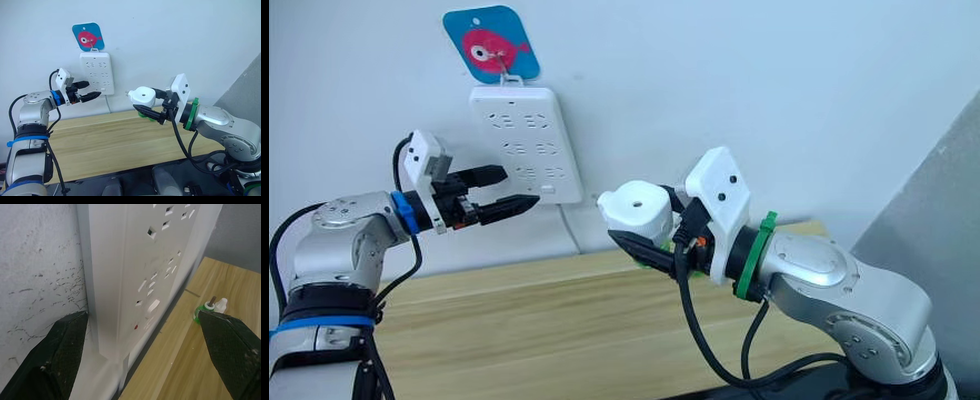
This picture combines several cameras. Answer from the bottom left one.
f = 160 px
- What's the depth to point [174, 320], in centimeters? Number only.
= 39.7
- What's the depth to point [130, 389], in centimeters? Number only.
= 29.2
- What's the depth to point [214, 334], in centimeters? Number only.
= 8.4
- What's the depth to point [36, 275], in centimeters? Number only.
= 7.1
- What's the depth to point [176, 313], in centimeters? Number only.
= 40.9
